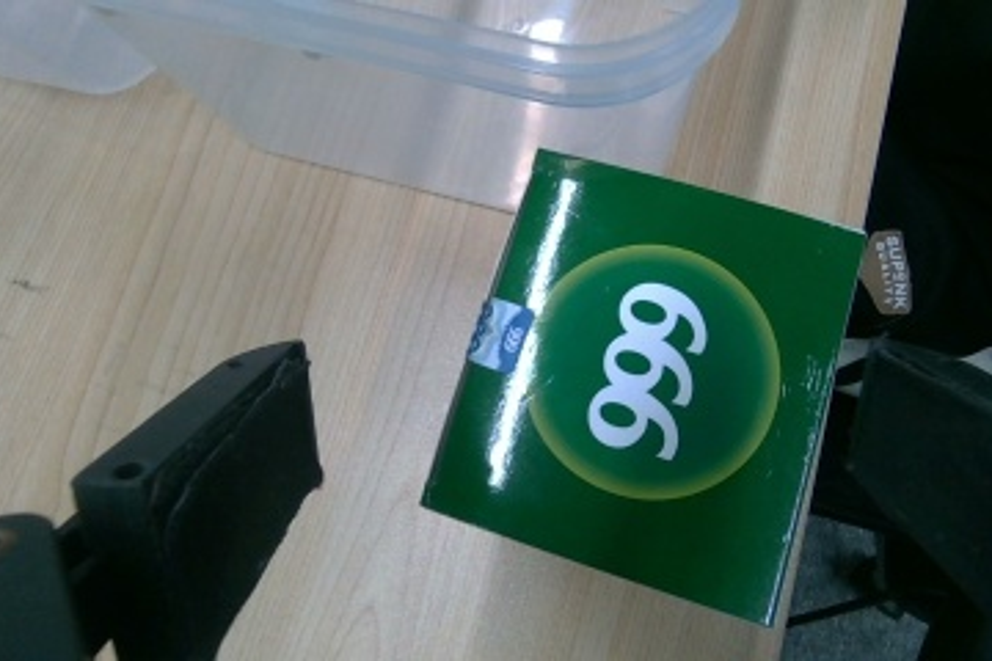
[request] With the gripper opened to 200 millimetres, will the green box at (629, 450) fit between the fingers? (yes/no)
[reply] yes
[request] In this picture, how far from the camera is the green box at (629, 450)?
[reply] I'd estimate 4.8 inches.
